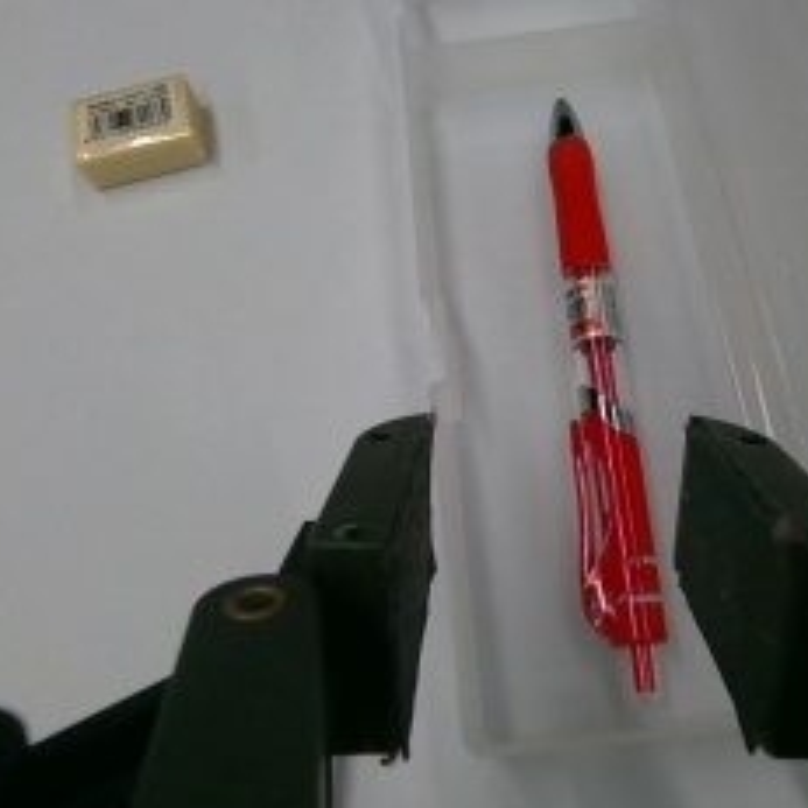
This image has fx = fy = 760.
<question>I'm trying to figure out if the red pen or the rectangular barcode-labelled eraser is closer to the camera. Which?</question>
<answer>The red pen.</answer>
<question>How much distance lies between the rectangular barcode-labelled eraser near x=141, y=138 and the red pen near x=613, y=522, point to point, in cm?</question>
<answer>15.8 cm.</answer>
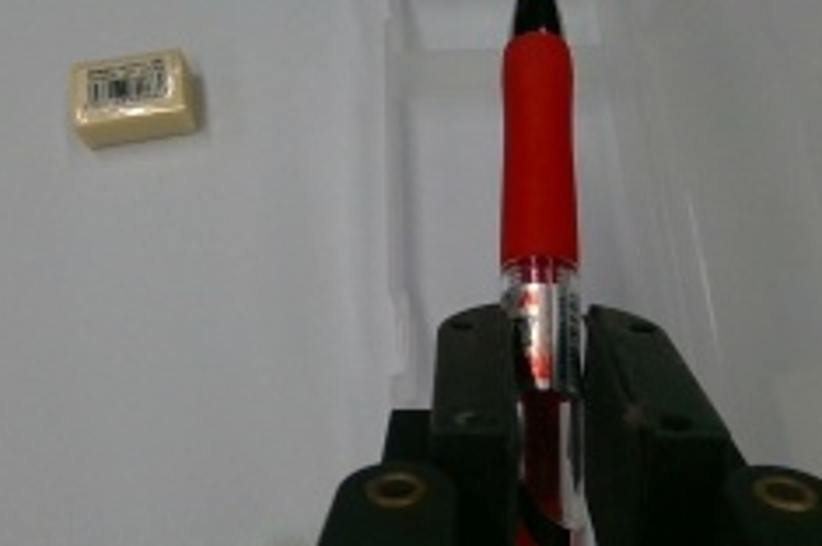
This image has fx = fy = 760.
<question>I'm trying to figure out if the red pen or the rectangular barcode-labelled eraser is closer to the camera. Which?</question>
<answer>The red pen.</answer>
<question>How much distance lies between the rectangular barcode-labelled eraser near x=131, y=92 and the red pen near x=536, y=306, point to point, in cm?</question>
<answer>17.2 cm.</answer>
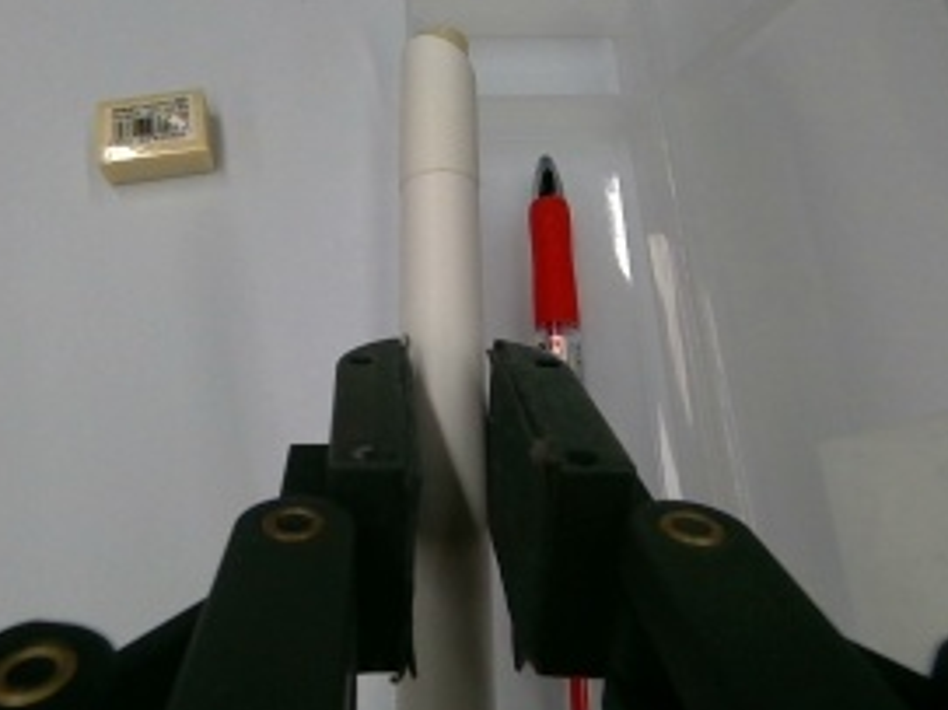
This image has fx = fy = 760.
<question>How much distance lies between the red pen near x=554, y=271 and the rectangular barcode-labelled eraser near x=152, y=127, point to point, in cm?</question>
<answer>12.3 cm.</answer>
